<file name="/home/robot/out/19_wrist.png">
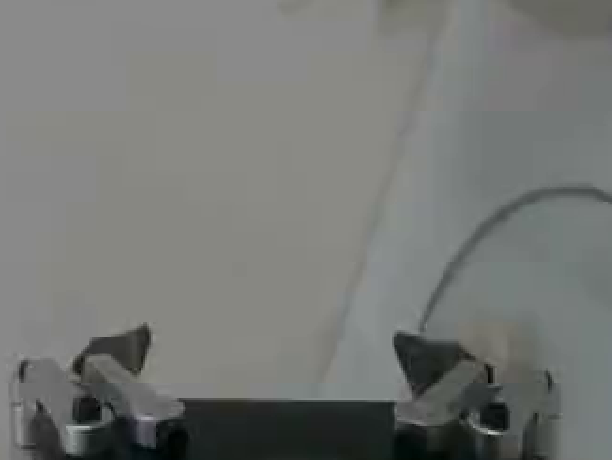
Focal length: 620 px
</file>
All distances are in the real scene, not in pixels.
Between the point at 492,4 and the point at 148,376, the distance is 513 millimetres.
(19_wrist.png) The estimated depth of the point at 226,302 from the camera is 686 millimetres.
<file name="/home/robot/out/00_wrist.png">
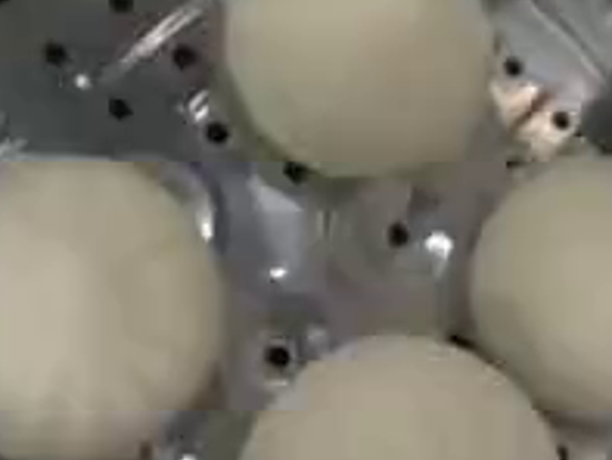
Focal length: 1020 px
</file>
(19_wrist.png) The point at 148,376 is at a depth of 690 millimetres.
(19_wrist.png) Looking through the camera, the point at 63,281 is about 654 millimetres away.
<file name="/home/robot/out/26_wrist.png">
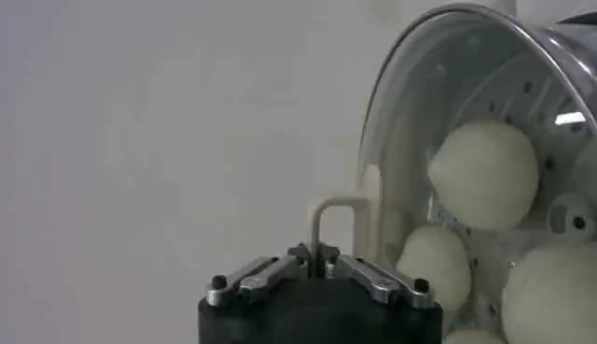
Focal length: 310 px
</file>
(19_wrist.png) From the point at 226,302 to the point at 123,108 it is 238 millimetres.
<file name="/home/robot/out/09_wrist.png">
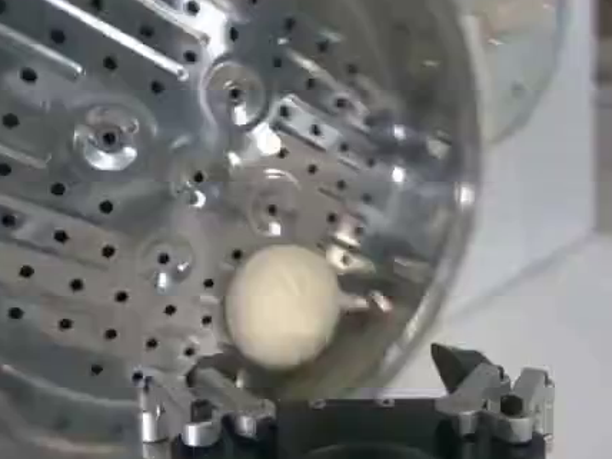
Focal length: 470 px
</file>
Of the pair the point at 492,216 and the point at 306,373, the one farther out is the point at 492,216.
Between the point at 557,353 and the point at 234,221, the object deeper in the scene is the point at 557,353.
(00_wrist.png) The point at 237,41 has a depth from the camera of 273 millimetres.
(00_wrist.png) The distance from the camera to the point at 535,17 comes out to 305 millimetres.
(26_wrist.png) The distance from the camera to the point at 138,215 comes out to 493 millimetres.
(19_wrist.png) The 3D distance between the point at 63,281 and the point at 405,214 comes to 367 millimetres.
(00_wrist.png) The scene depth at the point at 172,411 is 245 millimetres.
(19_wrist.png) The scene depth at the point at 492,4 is 537 millimetres.
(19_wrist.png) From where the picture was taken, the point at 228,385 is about 707 millimetres away.
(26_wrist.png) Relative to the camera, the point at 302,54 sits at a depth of 490 millimetres.
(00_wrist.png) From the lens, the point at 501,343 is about 279 millimetres away.
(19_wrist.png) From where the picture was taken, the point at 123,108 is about 626 millimetres away.
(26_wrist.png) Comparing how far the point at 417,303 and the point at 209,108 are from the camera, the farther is the point at 209,108.
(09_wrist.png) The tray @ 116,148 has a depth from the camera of 249 millimetres.
